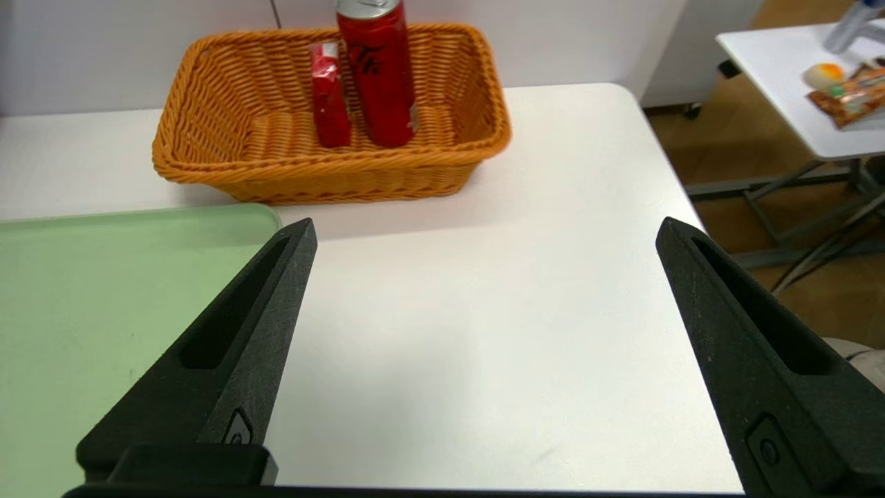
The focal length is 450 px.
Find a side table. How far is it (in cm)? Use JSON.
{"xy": [782, 90], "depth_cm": 102.4}
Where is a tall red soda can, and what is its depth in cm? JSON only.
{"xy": [377, 70], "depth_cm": 40.7}
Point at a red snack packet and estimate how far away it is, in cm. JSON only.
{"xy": [328, 93], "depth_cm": 42.0}
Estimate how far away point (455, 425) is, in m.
0.331
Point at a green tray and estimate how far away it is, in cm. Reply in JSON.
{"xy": [84, 277], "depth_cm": 39.6}
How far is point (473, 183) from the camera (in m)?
0.480
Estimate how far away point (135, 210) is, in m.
0.443
